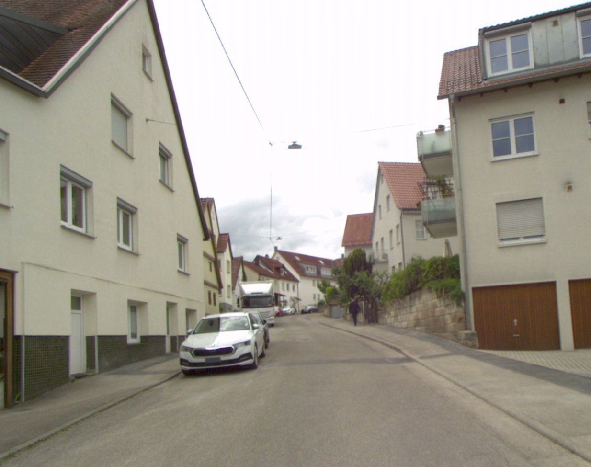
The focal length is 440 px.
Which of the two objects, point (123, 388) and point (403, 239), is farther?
point (403, 239)

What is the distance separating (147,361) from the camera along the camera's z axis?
13803 millimetres

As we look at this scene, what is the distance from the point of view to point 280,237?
3655 centimetres

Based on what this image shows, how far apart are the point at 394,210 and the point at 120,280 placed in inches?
913

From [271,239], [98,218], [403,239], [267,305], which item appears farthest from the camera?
[271,239]

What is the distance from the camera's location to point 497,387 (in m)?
6.83

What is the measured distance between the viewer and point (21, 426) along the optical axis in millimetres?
7279

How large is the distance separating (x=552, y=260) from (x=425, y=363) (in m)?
5.68

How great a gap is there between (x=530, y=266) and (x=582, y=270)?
1.46 m

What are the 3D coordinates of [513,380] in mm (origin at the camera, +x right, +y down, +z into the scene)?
(4058, 2662, 7242)

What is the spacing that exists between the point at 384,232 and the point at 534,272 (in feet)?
74.6

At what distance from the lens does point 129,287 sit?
44.1 feet

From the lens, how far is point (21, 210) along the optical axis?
9.79 meters

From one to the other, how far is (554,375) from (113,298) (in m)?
11.0

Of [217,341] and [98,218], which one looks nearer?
[217,341]

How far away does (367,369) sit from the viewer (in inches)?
392

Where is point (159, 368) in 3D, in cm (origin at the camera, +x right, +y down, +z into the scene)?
(-381, 391, 1283)

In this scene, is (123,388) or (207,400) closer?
(207,400)

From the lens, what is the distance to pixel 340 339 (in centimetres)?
1976

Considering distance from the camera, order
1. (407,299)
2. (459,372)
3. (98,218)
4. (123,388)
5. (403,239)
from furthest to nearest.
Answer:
(403,239) → (407,299) → (98,218) → (123,388) → (459,372)

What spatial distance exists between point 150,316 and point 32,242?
5.12 metres

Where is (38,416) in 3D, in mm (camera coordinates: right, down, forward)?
(-4405, 3235, 7978)

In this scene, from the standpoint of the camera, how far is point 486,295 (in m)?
13.0
